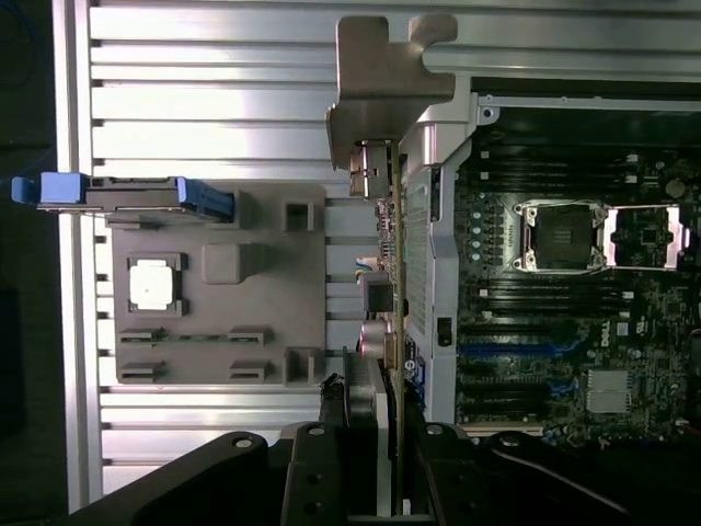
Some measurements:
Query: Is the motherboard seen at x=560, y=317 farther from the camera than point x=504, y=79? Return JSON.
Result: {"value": true}
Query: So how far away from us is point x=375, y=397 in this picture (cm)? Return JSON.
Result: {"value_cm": 12.3}
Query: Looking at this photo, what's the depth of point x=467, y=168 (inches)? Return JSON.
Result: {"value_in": 16.9}
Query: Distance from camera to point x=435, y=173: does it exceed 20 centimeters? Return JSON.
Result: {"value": true}
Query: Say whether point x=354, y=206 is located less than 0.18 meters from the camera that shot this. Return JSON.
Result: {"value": false}
